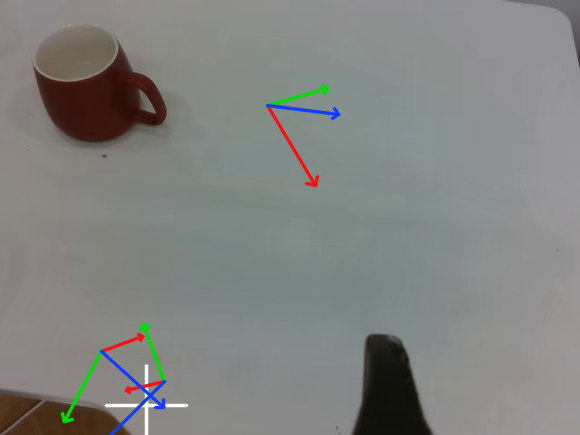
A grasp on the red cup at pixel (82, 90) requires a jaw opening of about 9.0 cm.
